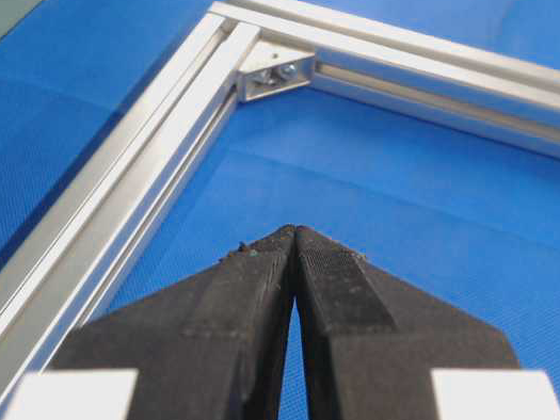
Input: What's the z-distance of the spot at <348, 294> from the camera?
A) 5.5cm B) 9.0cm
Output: B
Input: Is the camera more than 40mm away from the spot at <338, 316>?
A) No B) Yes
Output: B
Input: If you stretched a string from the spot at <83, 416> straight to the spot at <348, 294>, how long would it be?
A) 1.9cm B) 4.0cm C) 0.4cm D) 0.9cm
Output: B
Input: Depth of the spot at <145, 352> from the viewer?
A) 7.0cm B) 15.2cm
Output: A
